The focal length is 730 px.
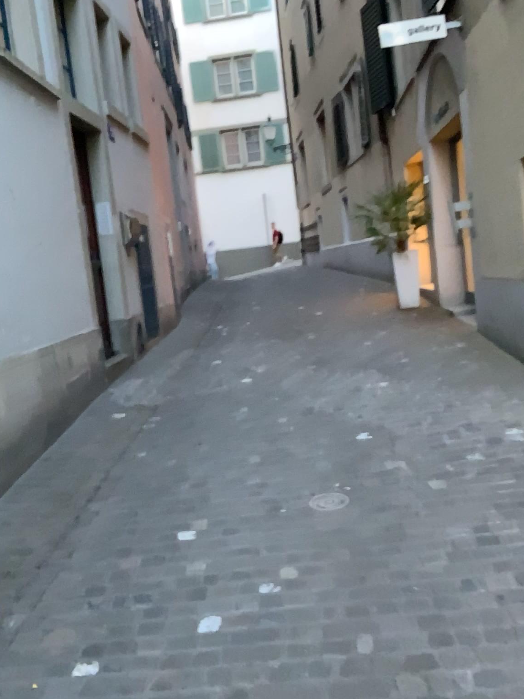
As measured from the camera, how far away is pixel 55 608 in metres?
2.74

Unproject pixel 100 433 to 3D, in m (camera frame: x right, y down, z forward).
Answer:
(-1.07, 0.56, 4.89)

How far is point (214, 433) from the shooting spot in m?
4.70

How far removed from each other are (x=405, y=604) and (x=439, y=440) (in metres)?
1.72

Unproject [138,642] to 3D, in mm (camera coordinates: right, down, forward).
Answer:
(-412, 976, 2460)

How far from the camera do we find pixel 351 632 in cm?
240

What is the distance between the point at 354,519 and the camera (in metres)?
3.24

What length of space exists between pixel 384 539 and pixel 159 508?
1.16m

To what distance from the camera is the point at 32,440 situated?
4461 mm

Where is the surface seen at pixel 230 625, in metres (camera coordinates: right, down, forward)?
(-0.11, 0.94, 2.51)

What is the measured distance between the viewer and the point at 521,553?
9.09ft

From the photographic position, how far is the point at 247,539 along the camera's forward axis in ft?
10.3

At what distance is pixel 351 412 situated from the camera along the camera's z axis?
481 cm

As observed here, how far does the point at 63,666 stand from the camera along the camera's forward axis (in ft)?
7.78
